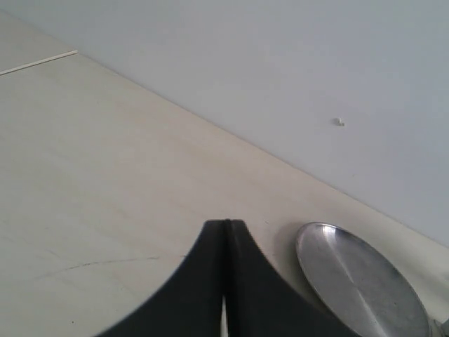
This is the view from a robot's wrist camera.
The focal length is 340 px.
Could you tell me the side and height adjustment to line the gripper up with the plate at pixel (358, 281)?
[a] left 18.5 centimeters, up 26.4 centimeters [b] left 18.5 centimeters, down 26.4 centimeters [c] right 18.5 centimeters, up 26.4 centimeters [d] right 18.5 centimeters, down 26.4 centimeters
d

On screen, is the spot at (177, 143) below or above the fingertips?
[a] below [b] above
b

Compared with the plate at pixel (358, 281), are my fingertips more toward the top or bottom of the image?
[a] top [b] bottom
a

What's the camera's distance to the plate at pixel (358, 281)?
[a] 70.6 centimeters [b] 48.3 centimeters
b

